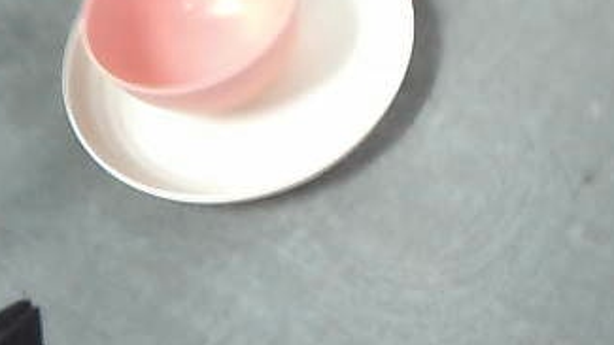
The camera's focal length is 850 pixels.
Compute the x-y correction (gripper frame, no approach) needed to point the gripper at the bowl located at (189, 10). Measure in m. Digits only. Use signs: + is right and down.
-0.096, 0.047
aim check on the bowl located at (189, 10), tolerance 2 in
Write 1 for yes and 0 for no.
0
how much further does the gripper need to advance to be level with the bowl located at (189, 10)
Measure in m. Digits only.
0.386
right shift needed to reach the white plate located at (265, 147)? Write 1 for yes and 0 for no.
0
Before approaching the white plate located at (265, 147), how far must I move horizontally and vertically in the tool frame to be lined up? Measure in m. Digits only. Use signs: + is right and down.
-0.048, 0.107
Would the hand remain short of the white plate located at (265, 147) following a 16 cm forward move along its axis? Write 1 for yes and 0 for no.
1
